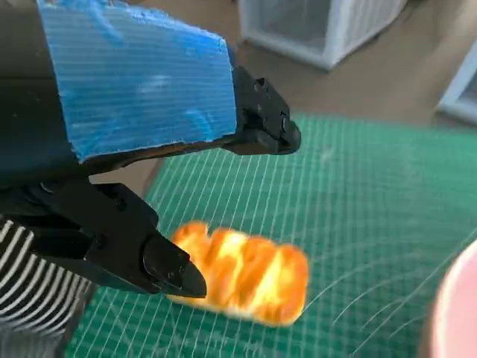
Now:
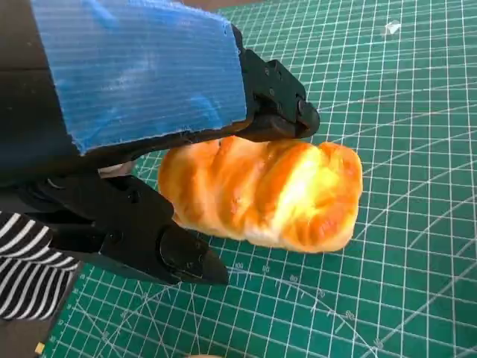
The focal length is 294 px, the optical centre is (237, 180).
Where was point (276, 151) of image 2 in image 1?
[254, 253]
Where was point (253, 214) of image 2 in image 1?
[236, 299]
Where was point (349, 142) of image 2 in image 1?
[296, 239]
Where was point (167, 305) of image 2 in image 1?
out of view
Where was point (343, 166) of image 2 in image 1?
[296, 269]
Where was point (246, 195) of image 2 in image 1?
[231, 285]
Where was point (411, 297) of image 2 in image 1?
out of view
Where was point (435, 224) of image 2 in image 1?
[349, 305]
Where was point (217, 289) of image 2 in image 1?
[199, 351]
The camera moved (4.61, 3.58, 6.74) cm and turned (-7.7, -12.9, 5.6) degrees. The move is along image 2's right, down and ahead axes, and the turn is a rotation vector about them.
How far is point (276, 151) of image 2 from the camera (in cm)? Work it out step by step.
In image 1: (254, 253)
Lens distortion: small
Without the rotation = (254, 253) rotated by (7.7, 12.9, -5.6) degrees = (327, 209)
Shift in y = 209 − 151 = 58 px
Pixels from centre = 209 − 180 = 29 px
Depth = (focal length × move down − pixels from centre × move ahead) / shift = (294 × 3.58 − 29 × 6.74) / 58 = (1052.52 − 195.46) / 58 = 857.06 / 58 = 14.8 cm
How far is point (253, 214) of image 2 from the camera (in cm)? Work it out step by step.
In image 1: (236, 299)
Lens distortion: small
Without the rotation = (236, 299) rotated by (7.7, 12.9, -5.6) degrees = (312, 254)
Shift in x = 312 − 253 = 59 px
Pixels from centre = 312 − 237 = 75 px
Depth = (focal length × move right − pixels from centre × move ahead) / shift = (294 × 4.61 − 75 × 6.74) / 59 = (1355.34 − 505.5) / 59 = 849.84 / 59 = 14.4 cm
